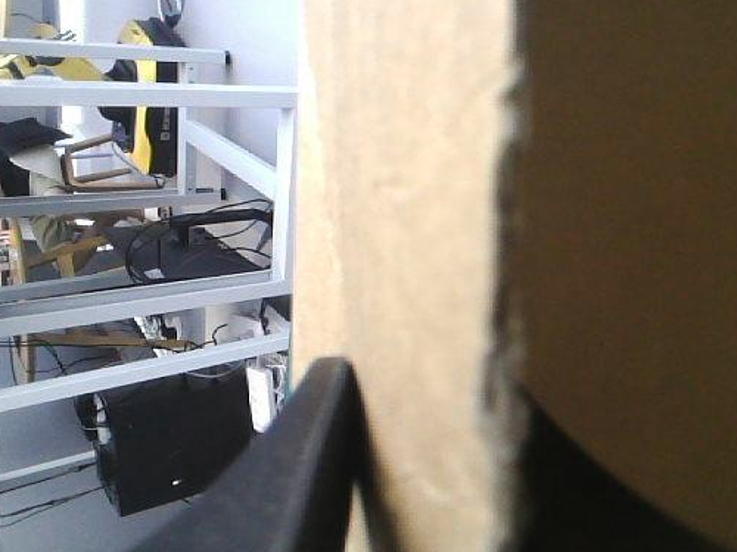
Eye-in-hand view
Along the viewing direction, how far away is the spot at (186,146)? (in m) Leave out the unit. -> 3.618
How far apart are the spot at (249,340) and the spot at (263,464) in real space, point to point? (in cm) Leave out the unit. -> 251.3
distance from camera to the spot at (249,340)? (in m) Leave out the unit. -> 2.560
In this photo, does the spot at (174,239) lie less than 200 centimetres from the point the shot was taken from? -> No.
